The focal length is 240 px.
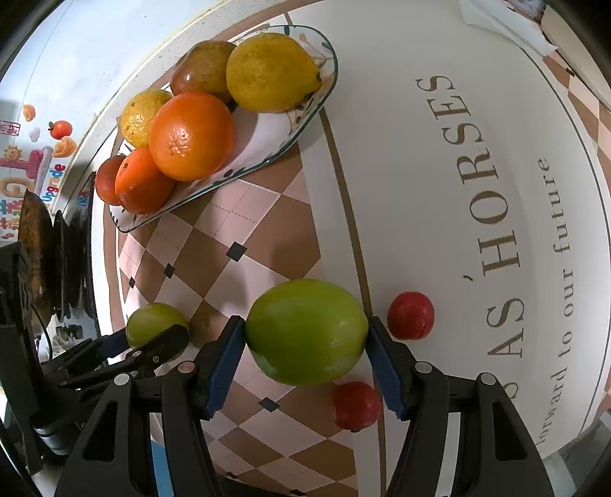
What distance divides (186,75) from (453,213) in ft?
0.674

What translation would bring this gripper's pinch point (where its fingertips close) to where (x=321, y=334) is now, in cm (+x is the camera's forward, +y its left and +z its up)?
(-3.7, -0.6, 0.6)

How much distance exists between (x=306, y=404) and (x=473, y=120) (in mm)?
231

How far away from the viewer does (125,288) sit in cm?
23.3

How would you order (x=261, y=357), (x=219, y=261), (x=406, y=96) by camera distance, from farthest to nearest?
(x=219, y=261) > (x=406, y=96) > (x=261, y=357)

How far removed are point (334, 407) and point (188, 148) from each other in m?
0.181

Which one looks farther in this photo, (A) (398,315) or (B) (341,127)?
(B) (341,127)

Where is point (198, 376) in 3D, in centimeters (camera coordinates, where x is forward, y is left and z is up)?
(6.9, 3.7, -4.1)

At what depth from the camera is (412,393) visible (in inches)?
2.50

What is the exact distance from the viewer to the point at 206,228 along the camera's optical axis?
0.179 metres

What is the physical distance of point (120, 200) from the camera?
0.495 ft

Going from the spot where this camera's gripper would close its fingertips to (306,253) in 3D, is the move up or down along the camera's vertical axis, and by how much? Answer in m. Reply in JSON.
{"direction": "up", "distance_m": 0.041}

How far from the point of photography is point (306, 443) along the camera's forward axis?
0.148 m

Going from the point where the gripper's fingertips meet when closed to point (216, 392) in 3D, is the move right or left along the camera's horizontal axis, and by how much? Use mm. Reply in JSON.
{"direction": "left", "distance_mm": 32}

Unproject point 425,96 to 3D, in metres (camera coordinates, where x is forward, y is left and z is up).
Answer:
(0.118, -0.084, 0.112)

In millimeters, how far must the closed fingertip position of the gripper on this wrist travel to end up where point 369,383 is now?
59

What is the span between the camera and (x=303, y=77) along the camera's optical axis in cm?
10.8

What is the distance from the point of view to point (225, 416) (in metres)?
0.176

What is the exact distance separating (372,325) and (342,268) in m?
0.045

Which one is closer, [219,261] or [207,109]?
[207,109]

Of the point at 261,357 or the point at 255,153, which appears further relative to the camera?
the point at 255,153

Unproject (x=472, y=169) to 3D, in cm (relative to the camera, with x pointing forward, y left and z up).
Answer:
(11.0, -10.4, 5.6)

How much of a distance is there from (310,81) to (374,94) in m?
0.050

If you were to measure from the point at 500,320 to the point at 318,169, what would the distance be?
0.153 m

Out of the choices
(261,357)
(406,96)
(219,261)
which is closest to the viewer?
(261,357)

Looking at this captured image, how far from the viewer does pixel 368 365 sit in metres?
0.134

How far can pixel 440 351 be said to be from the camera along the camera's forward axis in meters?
0.118
